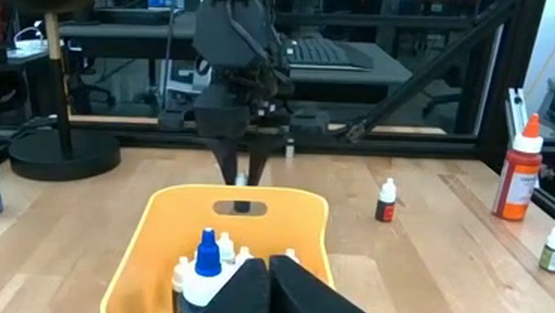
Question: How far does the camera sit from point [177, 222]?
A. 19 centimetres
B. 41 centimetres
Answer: B

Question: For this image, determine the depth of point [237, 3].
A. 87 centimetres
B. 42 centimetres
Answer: B

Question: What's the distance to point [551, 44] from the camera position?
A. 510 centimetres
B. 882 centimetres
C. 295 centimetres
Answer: C

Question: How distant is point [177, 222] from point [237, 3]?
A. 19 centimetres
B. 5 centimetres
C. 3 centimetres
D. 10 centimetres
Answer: A

